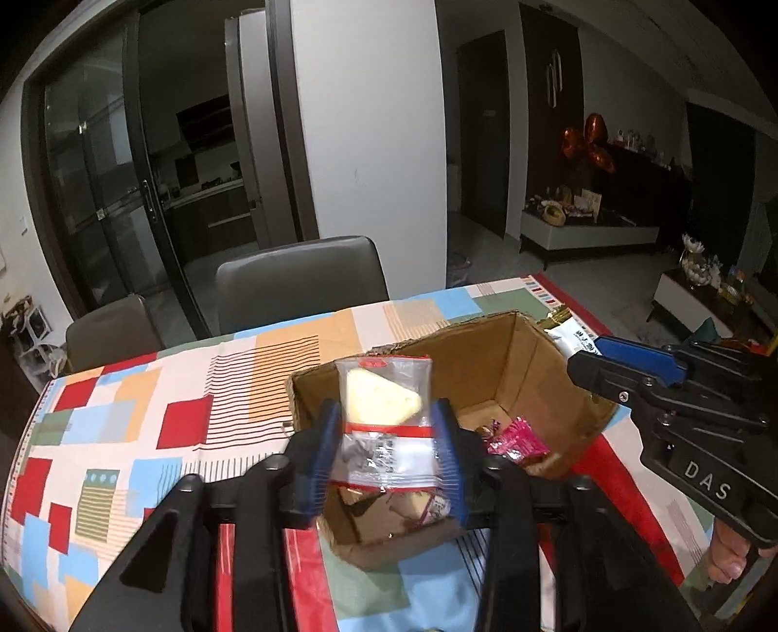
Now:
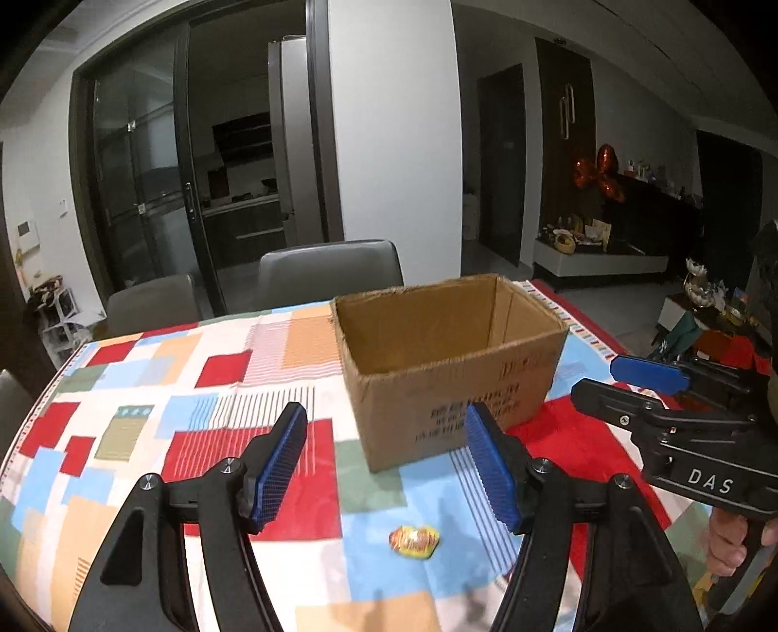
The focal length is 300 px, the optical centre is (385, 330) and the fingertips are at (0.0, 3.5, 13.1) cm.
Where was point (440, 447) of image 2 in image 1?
[444, 534]
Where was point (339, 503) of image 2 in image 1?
[334, 606]
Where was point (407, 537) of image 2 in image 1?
out of view
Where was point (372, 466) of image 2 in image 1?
[364, 564]
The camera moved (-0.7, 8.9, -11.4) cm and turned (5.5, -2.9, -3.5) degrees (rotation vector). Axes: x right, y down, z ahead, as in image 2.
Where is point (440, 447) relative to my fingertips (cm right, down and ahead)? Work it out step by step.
In image 1: (444, 534)
Lens distortion: too large to triangulate
Estimated depth ≈ 31.7 cm
Right of the camera ≈ 6.2 cm
Down from the camera ≈ 13.2 cm
From the fingertips = (right, down, depth) - fingertips = (6.2, 13.2, 31.7) - (0.0, 3.5, 13.1) = (6.2, 9.7, 18.6) cm
Would closing now pinch that exact spot? no
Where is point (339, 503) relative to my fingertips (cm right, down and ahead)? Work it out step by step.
In image 1: (334, 606)
Lens distortion: too large to triangulate
Estimated depth ≈ 28.1 cm
Right of the camera ≈ -4.9 cm
Down from the camera ≈ 18.7 cm
From the fingertips = (right, down, depth) - fingertips = (-4.9, 18.7, 28.1) - (0.0, 3.5, 13.1) = (-4.9, 15.2, 15.0) cm
Would closing now pinch that exact spot? no
